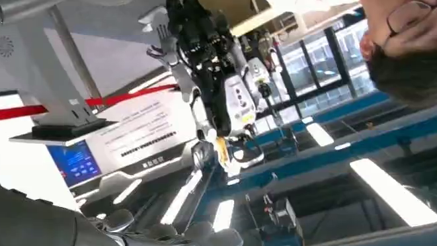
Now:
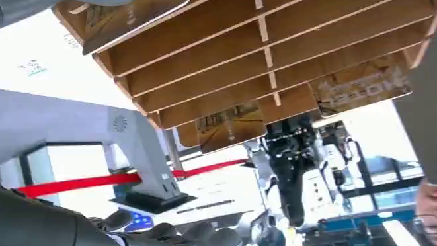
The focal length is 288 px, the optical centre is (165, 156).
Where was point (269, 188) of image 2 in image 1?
[193, 101]
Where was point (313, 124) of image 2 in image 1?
[231, 31]
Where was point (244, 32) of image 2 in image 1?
out of view
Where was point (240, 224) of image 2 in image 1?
[184, 153]
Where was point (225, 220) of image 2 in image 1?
[170, 153]
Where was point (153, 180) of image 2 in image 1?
[61, 108]
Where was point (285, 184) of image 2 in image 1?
[209, 95]
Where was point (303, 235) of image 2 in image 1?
[234, 145]
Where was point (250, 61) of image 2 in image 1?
out of view
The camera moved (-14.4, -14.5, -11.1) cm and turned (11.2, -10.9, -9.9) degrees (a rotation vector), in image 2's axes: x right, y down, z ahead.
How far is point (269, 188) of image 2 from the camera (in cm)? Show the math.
In image 1: (193, 101)
Lens distortion: small
Corrected for the turn = (193, 101) rotated by (-11.2, 10.9, 9.9) degrees = (254, 167)
Shift in y = 167 - 188 = -21 px
Pixels from centre = 167 - 156 = 11 px
Depth = (focal length × move down - pixels from centre × move ahead) / shift = (288 × (-14.5) - 11 × (-11.1)) / (-21) = (-4176 - (-122.1)) / (-21) = -4053.9 / (-21) = 193.0 cm
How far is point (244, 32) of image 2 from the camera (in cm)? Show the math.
In image 1: out of view, so can't triangulate
Depth ≈ 18.7 cm
